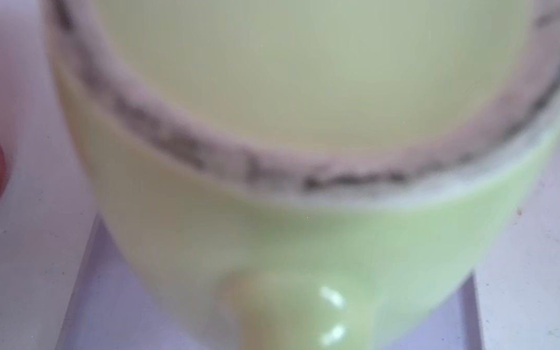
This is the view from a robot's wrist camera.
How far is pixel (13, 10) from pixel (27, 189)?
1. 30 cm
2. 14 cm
2

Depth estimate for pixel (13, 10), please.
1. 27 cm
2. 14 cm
1

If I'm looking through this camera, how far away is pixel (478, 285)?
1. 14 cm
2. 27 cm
2

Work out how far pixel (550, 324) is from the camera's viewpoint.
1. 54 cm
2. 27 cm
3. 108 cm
2

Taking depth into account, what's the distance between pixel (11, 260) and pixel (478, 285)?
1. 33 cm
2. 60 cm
1

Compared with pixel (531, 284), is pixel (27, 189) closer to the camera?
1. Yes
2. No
1

